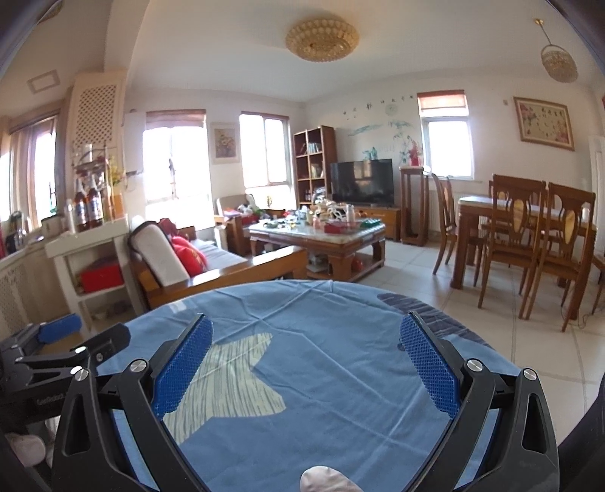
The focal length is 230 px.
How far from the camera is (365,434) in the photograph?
0.488 ft

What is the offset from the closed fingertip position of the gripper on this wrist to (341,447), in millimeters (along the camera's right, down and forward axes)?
(30, 120, 11)

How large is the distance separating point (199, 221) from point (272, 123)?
2.34m

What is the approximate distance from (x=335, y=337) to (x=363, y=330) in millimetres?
40

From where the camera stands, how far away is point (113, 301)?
0.86 m

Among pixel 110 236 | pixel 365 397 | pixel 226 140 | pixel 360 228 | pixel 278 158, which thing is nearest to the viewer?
pixel 365 397

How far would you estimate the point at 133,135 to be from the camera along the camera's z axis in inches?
88.29

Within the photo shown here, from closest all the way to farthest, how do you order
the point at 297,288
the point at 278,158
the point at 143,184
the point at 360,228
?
the point at 297,288 < the point at 360,228 < the point at 143,184 < the point at 278,158

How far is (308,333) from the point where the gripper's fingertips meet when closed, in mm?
190

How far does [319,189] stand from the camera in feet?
14.12

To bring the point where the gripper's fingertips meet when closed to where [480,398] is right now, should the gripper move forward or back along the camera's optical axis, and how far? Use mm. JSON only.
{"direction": "back", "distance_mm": 85}

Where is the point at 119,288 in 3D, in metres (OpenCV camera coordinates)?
(-0.848, 0.161, 0.831)

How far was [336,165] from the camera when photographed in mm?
3883

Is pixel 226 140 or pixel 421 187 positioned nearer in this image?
pixel 421 187

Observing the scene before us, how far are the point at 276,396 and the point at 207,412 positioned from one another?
7.3 cm

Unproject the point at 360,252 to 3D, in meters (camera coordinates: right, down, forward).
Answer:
(0.622, -0.013, 2.507)

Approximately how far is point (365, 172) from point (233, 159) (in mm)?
2180

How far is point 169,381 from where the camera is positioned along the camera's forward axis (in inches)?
2.49

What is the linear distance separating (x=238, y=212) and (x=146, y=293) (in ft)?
8.85

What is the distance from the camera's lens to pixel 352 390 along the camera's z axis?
20.2cm

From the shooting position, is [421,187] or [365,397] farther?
[421,187]

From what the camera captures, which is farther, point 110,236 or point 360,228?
point 360,228

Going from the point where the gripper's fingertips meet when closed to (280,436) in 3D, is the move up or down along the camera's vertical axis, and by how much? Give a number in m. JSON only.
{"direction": "down", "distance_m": 0.121}

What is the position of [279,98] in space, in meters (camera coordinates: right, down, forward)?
(-0.467, -3.076, 3.916)

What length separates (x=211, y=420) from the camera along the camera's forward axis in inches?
6.66

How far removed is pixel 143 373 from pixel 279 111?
191.71 inches

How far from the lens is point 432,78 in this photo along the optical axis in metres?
2.46
